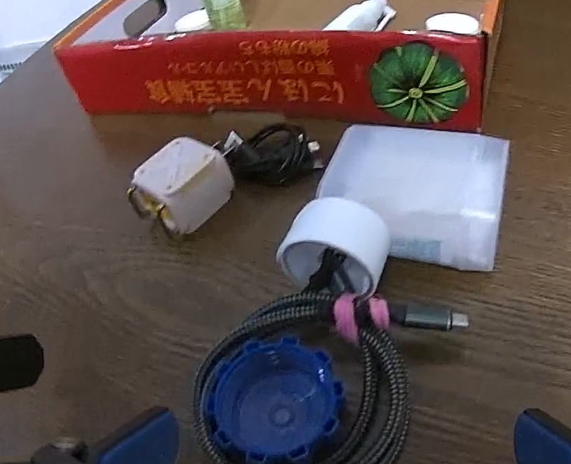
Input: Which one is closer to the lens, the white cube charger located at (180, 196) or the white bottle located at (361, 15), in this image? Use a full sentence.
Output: Looking at the white cube charger located at (180, 196) and the white bottle located at (361, 15), the camera sits closer to the white cube charger.
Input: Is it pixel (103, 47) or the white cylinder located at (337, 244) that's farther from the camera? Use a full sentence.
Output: As for pixel (103, 47) and the white cylinder located at (337, 244), the farther away is pixel (103, 47).
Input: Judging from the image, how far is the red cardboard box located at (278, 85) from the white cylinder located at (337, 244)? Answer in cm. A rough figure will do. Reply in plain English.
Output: Straight-line distance, the red cardboard box located at (278, 85) to the white cylinder located at (337, 244): 16 centimeters.
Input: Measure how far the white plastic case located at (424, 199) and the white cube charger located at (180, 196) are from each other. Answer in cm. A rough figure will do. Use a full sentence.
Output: The 3D distance between the white plastic case located at (424, 199) and the white cube charger located at (180, 196) comes to 13 centimeters.
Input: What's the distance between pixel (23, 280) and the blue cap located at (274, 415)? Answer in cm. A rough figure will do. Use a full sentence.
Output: Pixel (23, 280) and the blue cap located at (274, 415) sit about 20 centimeters from each other.
